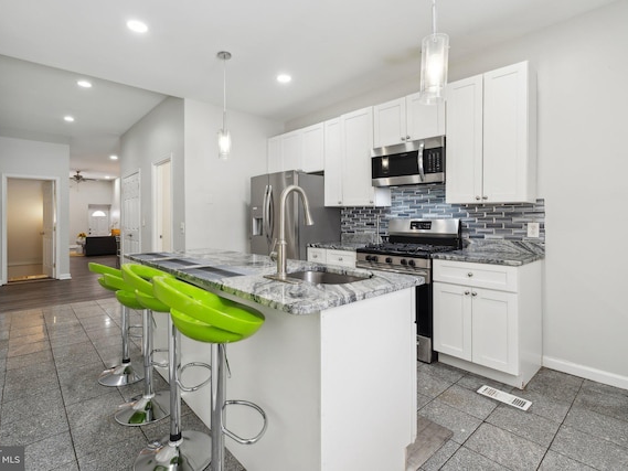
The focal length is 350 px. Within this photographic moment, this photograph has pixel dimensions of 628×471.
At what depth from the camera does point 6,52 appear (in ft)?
9.83

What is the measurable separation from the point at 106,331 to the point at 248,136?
9.75 ft

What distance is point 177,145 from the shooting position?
4.36m

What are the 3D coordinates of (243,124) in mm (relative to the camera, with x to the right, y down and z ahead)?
(-972, -1525, 4764)

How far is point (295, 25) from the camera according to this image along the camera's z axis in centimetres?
270

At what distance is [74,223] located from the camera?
1255cm

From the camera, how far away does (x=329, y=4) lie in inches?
96.3

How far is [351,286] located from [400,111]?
2439 millimetres

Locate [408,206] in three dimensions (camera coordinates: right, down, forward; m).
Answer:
(0.99, -0.30, 3.70)

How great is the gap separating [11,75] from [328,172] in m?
3.75

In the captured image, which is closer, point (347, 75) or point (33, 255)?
point (347, 75)

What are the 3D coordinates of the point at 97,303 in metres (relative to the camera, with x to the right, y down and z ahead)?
(-3.04, 0.96, 4.81)

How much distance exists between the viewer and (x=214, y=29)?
107 inches

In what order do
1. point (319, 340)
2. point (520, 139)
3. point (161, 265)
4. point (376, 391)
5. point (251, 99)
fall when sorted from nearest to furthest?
point (319, 340), point (376, 391), point (161, 265), point (520, 139), point (251, 99)

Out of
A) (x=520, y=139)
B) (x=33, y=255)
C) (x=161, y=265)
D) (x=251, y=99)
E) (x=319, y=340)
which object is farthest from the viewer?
(x=33, y=255)

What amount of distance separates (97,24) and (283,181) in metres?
2.16

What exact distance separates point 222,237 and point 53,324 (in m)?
2.11

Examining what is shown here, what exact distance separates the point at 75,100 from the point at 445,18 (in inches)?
184

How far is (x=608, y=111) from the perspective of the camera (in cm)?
254

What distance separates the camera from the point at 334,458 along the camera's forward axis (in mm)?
1294

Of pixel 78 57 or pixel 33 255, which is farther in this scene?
pixel 33 255

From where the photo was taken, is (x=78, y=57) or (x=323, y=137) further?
(x=323, y=137)

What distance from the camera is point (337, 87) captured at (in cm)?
395
